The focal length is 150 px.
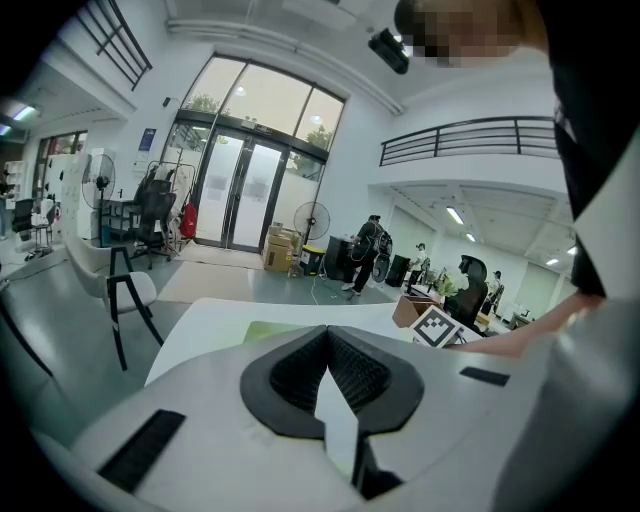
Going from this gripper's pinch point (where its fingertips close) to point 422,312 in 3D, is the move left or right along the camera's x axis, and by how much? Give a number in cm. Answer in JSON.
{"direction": "right", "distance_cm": 40.6}

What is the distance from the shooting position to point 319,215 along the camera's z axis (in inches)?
125.99

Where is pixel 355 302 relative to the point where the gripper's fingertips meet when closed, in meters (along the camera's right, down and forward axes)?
(0.517, 0.764, 2.325)

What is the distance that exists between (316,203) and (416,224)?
413.0cm

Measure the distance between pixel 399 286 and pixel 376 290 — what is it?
1.903m

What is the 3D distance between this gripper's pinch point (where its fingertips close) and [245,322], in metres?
0.358

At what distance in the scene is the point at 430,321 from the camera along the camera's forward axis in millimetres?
217

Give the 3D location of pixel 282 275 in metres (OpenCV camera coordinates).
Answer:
(-0.740, 0.385, 2.611)

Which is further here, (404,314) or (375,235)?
(375,235)

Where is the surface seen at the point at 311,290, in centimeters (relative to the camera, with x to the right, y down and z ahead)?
(-20.2, 58.8, 236.9)

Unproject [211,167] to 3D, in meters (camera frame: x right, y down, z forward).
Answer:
(-2.268, -1.744, 2.376)

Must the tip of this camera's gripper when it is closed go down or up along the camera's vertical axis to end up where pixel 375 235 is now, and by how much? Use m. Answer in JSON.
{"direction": "up", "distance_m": 0.354}

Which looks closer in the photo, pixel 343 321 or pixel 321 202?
pixel 343 321

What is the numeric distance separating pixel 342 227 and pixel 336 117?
2963 mm

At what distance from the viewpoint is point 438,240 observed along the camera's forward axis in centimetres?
559.9

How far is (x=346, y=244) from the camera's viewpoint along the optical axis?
119.06 inches

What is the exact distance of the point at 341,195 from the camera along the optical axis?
356.9 cm

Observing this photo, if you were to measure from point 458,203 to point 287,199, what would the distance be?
4116 mm

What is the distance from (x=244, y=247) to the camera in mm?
3135

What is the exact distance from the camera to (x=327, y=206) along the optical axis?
351.8cm

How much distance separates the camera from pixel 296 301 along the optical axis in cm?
193.1

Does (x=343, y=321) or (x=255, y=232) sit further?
(x=255, y=232)

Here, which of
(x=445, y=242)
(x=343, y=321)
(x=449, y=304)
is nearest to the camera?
(x=343, y=321)

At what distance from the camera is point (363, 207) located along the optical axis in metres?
3.902

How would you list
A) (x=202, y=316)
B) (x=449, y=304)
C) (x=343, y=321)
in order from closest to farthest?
(x=202, y=316)
(x=343, y=321)
(x=449, y=304)

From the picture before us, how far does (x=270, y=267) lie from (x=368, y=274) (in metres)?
1.765

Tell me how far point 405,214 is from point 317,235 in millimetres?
3391
